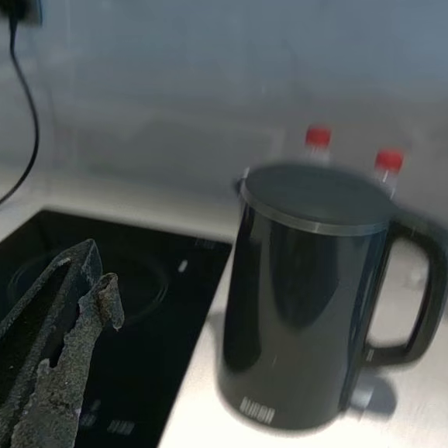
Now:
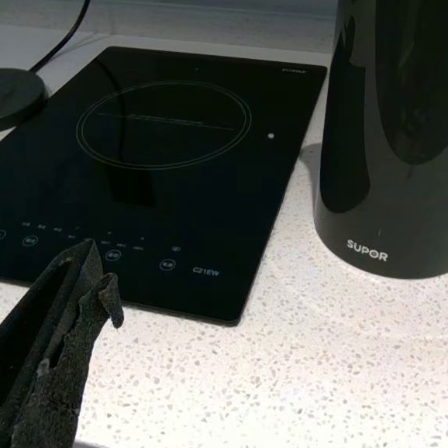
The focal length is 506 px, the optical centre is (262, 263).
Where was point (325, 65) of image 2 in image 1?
[231, 243]
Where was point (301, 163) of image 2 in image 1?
[207, 328]
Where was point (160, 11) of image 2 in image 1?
[93, 182]
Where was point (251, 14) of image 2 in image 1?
[172, 192]
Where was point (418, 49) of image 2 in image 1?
[292, 270]
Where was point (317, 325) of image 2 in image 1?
out of view
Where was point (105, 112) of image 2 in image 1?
[36, 271]
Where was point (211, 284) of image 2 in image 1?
[125, 438]
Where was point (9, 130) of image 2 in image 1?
out of view
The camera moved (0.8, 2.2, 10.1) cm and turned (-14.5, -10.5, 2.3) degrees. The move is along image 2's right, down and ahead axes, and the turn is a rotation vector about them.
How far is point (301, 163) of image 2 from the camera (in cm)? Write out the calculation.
Same point in image 1: (207, 328)
Lens distortion: small
With the camera's turn undone = (207, 328) rotated by (14.5, 10.5, -2.3) degrees = (301, 199)
Parallax in y = 199 - 163 = 36 px
Pixels from centre = 199 - 263 = -64 px
Depth = (focal length * move down - pixels from centre * move ahead) / parallax = (506 * 2.2 - (-64) * 10.1) / 36 = (1113.2 - (-646.4)) / 36 = 1759.6 / 36 = 48.9 cm
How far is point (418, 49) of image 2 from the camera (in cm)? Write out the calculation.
Same point in image 1: (292, 270)
Lens distortion: small
With the camera's turn undone = (292, 270) rotated by (14.5, 10.5, -2.3) degrees = (388, 134)
Parallax in y = 134 - 49 = 85 px
Pixels from centre = 134 - 263 = -129 px
Depth = (focal length * move down - pixels from centre * move ahead) / parallax = (506 * 2.2 - (-129) * 10.1) / 85 = (1113.2 - (-1302.9)) / 85 = 2416.1 / 85 = 28.4 cm
